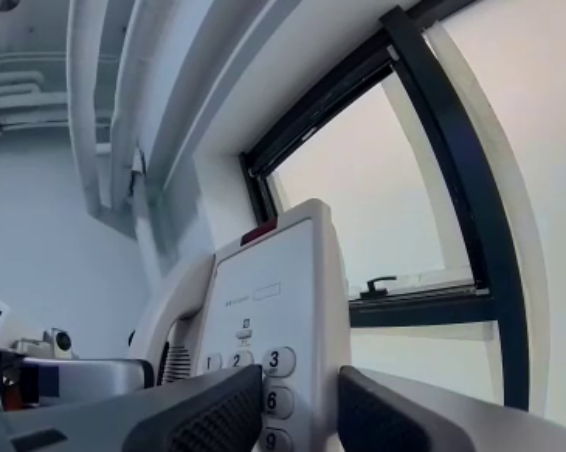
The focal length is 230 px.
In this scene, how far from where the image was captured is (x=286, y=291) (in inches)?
4.46

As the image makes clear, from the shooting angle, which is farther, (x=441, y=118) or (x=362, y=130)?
(x=362, y=130)

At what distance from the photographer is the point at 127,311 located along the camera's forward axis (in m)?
1.536

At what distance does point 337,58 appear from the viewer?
733 mm

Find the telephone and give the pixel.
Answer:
(279, 376)

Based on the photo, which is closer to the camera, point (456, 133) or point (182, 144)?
point (456, 133)

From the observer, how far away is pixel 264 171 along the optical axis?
114.6cm

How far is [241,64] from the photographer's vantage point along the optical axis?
2.356ft

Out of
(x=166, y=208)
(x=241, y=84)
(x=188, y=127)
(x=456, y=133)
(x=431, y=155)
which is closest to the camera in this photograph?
(x=456, y=133)

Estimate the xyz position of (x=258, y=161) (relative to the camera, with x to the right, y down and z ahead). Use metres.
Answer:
(-0.124, -0.321, 1.165)

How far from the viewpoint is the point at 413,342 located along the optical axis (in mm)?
686

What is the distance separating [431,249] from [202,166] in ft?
3.361

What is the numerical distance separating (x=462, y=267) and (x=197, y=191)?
110.7cm

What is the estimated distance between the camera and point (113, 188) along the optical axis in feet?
4.663

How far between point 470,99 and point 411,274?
0.571 metres

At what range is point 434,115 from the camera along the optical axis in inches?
20.36

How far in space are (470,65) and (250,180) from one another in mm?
1019

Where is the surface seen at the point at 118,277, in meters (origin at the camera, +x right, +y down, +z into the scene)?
(-1.267, 0.363, 1.589)
